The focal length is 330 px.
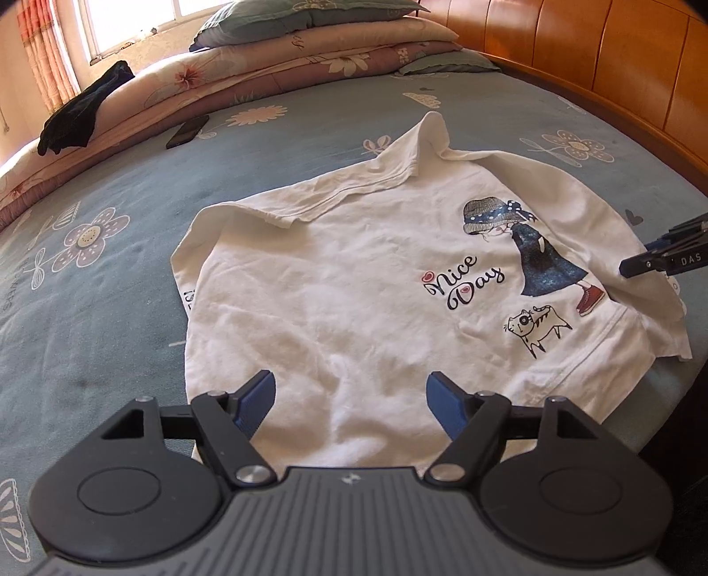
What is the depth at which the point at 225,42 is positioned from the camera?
25.91 inches

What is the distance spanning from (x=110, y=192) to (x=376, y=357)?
65.2cm

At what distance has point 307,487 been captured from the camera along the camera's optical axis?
55 mm

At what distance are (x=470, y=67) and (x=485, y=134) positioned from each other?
0.65 metres

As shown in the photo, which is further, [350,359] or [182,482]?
[350,359]

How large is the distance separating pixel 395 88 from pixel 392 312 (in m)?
0.73

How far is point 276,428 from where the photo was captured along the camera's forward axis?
19.7 centimetres

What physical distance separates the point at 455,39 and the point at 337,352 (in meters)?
1.20

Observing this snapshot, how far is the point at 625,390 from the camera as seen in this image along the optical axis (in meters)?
0.19

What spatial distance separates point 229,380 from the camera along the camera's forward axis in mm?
207

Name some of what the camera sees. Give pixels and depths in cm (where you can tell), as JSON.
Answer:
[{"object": "black phone", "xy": [187, 131], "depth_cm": 68.4}, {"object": "orange wooden headboard", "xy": [597, 58]}, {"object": "grey-blue flower-patterned bedsheet", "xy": [110, 275], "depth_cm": 35.6}, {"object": "white cotton long-sleeved shirt", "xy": [354, 283], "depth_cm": 30.2}, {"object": "dark crumpled garment", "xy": [84, 110]}]

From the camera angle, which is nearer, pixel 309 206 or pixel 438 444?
pixel 438 444

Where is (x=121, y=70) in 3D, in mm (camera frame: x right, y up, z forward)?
(-753, 750, 680)

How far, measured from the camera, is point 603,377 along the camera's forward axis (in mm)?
198

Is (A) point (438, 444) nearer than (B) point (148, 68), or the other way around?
(A) point (438, 444)

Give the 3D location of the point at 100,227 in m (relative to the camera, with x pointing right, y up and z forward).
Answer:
(-0.434, 0.123, 0.443)

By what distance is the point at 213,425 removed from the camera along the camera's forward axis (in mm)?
78

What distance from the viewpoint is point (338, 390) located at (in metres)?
0.23
